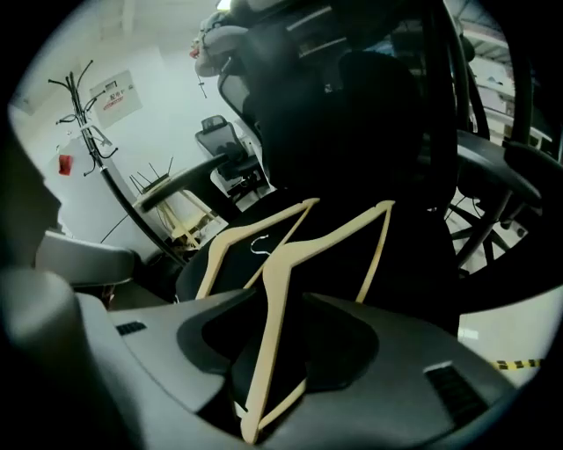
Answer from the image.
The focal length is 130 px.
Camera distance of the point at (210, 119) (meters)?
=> Looks like 1.228 m.
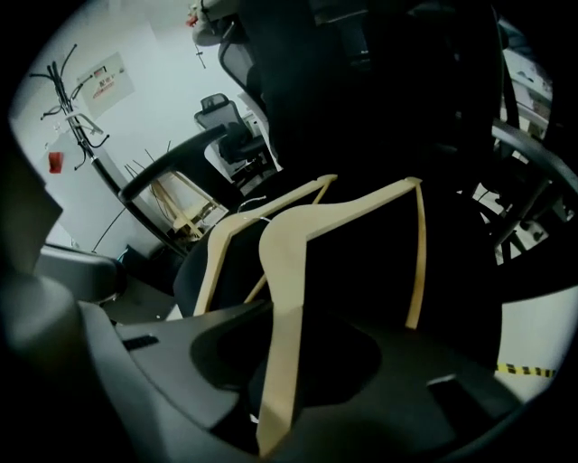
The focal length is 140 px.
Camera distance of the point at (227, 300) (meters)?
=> Looks like 0.175 m.
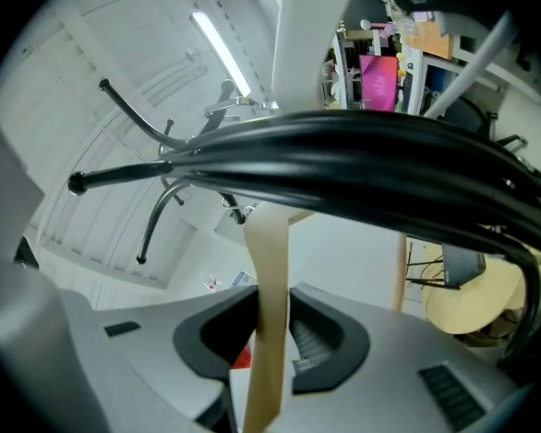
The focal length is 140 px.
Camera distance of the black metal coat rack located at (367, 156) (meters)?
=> Looks like 0.048 m.
